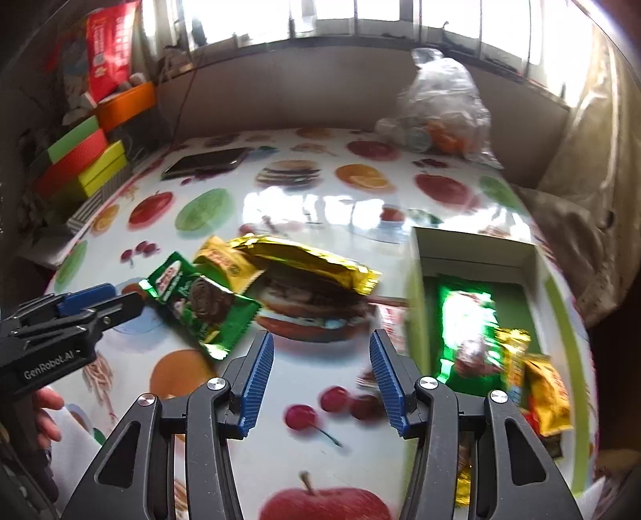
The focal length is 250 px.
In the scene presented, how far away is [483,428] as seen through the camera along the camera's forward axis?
56 millimetres

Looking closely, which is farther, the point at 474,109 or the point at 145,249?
the point at 474,109

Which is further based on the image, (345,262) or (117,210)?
(117,210)

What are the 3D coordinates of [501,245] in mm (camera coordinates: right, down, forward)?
(171, -25, 185)

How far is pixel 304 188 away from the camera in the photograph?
30.4 cm

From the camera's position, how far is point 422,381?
0.076m

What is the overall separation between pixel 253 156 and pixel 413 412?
1.407 feet

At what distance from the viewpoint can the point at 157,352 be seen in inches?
6.54

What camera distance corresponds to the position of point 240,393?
7.3 centimetres

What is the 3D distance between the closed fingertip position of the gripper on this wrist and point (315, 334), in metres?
0.048

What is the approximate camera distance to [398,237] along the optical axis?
9.40 inches

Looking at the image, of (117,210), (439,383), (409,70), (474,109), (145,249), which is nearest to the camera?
(439,383)

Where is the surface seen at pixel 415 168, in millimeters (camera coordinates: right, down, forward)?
(149, -162, 340)

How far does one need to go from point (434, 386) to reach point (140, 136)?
0.765m

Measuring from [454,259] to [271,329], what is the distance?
0.174 m

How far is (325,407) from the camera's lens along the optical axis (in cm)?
14.2

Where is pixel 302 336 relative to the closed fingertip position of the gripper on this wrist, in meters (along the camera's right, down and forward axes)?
(-0.014, 0.010, 0.047)

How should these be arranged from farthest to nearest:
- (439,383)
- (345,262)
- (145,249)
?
(145,249) → (345,262) → (439,383)

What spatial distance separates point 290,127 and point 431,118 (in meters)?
0.320

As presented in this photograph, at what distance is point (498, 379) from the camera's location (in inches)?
4.29

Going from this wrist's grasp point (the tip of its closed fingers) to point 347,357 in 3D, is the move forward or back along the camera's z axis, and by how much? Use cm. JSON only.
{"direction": "forward", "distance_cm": 3.5}

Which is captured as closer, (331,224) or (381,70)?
(331,224)

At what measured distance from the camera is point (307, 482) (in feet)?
0.360

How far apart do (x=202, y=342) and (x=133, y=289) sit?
12.6cm

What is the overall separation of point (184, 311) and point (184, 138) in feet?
1.903

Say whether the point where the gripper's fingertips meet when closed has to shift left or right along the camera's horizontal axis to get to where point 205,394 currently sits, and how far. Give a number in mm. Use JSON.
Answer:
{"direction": "left", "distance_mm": 39}

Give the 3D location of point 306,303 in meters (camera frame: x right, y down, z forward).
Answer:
(-0.010, 0.024, 0.194)
